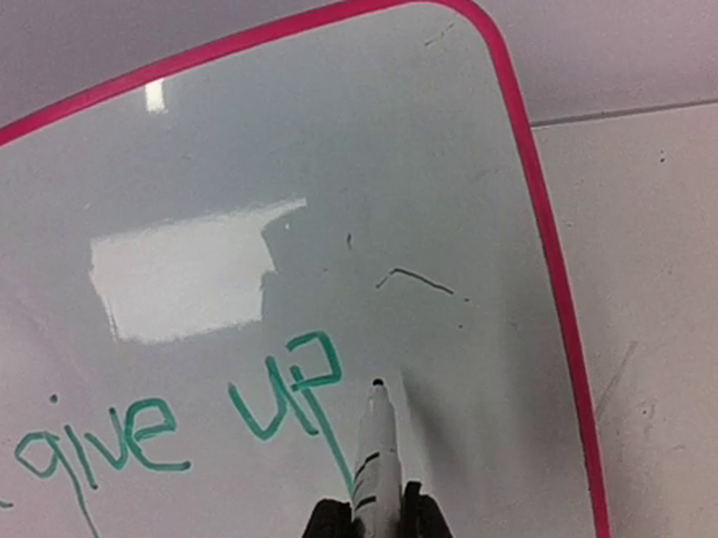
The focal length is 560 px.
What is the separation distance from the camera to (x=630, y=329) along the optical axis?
0.34 m

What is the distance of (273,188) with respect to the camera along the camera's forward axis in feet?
0.51

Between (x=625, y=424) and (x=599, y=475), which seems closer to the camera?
(x=599, y=475)

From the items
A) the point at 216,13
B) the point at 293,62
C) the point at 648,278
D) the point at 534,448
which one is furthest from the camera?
the point at 216,13

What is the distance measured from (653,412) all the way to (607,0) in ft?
1.18

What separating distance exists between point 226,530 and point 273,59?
0.493 feet

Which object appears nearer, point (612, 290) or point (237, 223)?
point (237, 223)

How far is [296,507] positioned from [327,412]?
3.6 centimetres

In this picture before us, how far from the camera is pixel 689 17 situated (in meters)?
0.43

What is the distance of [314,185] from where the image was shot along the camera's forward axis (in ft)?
0.51

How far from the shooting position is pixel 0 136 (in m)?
0.15

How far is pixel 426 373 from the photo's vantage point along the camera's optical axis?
0.541 feet

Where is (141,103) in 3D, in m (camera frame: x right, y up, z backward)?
(-0.063, 0.047, -0.150)

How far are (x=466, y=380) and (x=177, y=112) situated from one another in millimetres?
116

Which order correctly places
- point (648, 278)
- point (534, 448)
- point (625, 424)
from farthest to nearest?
point (648, 278) → point (625, 424) → point (534, 448)

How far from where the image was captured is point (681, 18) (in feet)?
1.42

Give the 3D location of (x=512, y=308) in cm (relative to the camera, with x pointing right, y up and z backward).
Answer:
(4.5, -1.2, -16.2)

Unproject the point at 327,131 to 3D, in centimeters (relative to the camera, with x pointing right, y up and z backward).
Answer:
(-0.9, 3.8, -15.2)

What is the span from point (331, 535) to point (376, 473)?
2.0 centimetres

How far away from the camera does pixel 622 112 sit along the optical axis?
1.700 feet

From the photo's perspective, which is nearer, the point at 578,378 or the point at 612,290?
the point at 578,378

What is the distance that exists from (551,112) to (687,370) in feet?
1.05

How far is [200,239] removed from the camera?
0.517 feet
